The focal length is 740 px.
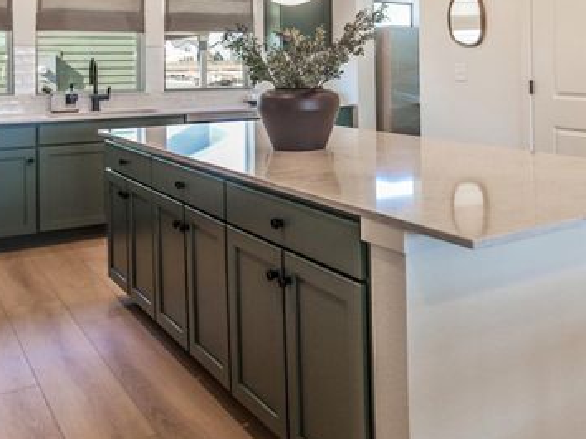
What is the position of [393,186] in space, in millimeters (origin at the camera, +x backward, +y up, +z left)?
(-1976, 89, -271)

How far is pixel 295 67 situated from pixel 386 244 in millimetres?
1432

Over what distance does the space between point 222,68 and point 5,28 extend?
5.42 ft

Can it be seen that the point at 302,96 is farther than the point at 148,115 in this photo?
No

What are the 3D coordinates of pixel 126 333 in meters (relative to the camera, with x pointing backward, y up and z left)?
(-3.61, -0.52, 0.73)

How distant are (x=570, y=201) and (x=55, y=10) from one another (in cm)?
511

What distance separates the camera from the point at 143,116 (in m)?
5.75

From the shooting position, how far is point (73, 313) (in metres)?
3.97

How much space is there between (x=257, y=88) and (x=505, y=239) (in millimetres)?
5605

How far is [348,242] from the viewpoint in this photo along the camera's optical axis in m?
1.76

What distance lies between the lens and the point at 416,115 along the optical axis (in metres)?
6.76

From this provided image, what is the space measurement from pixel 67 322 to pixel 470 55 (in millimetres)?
2899

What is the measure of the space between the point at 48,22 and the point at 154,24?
0.78 m

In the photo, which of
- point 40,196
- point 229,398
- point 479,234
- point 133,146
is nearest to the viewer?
point 479,234

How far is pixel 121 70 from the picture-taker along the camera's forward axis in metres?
6.22

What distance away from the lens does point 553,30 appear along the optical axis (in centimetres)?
412

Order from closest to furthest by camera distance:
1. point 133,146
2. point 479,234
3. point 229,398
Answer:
1. point 479,234
2. point 229,398
3. point 133,146

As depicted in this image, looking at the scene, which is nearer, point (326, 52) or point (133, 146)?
point (326, 52)

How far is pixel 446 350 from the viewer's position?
1656mm

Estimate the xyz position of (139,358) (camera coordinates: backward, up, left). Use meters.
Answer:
(-3.30, -0.58, 0.62)

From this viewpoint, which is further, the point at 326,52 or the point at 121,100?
the point at 121,100

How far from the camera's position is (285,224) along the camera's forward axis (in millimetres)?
2071

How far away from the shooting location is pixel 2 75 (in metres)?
5.83
